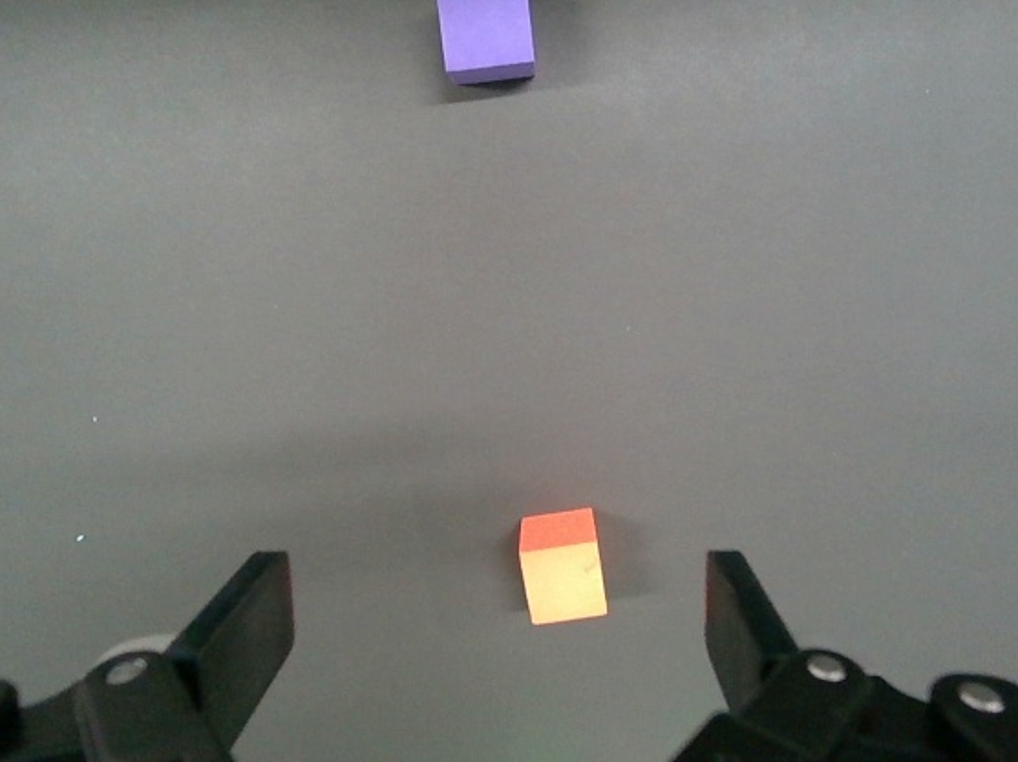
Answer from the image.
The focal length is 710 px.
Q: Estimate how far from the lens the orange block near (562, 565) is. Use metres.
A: 0.539 m
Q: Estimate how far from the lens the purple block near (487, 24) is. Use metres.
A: 0.470 m
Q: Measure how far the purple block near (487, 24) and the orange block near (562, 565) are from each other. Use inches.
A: 15.5 in
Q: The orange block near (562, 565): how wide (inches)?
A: 2.4 in
